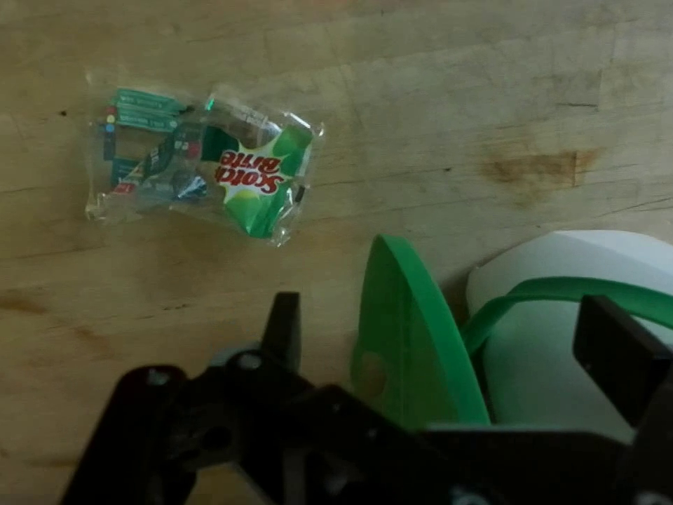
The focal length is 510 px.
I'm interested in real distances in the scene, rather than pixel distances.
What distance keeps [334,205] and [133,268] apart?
0.14m

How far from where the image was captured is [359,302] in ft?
1.20

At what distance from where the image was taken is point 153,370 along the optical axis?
108 millimetres

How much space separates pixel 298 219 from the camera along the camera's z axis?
33.4 cm

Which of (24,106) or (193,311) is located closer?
(24,106)

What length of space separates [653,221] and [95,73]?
350 millimetres

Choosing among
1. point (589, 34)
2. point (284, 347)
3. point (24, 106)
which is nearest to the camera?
point (284, 347)

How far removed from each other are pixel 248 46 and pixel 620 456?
26.6 cm

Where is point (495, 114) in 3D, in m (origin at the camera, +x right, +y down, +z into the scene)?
(0.093, -0.080, 0.299)

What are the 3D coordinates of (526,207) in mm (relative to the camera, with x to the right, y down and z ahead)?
(121, -29, 326)

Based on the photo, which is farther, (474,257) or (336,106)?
(474,257)

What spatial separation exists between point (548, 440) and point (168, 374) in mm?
76

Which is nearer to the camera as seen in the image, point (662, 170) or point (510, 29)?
point (510, 29)

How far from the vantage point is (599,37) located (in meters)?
0.28

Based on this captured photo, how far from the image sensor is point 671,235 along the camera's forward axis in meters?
0.33

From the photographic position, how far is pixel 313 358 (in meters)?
0.39

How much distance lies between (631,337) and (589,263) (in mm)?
166

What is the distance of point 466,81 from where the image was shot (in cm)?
29.0

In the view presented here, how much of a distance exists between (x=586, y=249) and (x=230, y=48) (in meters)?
0.23

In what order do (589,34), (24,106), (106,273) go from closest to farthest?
1. (589,34)
2. (24,106)
3. (106,273)

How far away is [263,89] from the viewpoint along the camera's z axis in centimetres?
29.6

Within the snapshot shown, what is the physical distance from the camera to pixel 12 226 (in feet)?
1.11

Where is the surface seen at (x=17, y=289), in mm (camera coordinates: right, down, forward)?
(-223, 26, 362)
